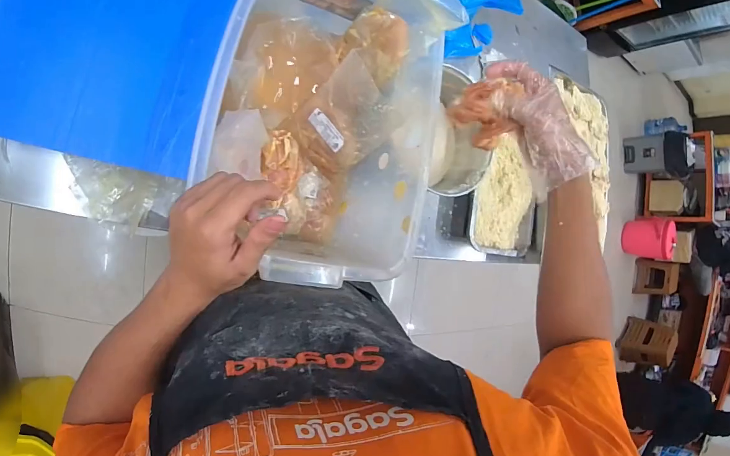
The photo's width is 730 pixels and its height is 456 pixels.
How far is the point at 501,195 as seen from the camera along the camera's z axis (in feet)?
2.70

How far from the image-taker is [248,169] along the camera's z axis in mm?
422

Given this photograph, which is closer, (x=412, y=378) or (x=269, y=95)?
(x=412, y=378)

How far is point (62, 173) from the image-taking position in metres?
0.44

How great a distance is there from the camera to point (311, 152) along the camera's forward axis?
1.969 feet

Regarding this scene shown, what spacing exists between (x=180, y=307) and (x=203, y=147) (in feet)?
0.53

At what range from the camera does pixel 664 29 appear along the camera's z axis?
1.80 m

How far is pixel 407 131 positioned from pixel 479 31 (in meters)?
0.48

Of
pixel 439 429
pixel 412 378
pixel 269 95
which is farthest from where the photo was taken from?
pixel 269 95

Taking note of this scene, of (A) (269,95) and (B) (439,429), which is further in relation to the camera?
(A) (269,95)

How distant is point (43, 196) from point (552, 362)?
73.8 centimetres

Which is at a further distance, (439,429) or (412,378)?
(412,378)

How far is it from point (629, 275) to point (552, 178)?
3.06 metres

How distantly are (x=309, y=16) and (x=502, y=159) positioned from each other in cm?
53.1

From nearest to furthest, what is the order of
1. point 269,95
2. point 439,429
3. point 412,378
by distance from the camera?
point 439,429 → point 412,378 → point 269,95

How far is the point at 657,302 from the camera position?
282.8 cm

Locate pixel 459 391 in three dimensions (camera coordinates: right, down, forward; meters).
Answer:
(0.070, 0.124, 0.262)

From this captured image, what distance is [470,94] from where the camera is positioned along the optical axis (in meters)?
0.40

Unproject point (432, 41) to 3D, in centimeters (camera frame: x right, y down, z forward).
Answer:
(9.3, -25.5, 47.6)

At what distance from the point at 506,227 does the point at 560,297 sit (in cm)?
44.1

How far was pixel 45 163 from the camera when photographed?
43.9 cm

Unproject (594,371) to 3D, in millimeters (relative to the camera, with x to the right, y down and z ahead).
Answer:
(236, 155, 327)

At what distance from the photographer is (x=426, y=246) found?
2.534 ft
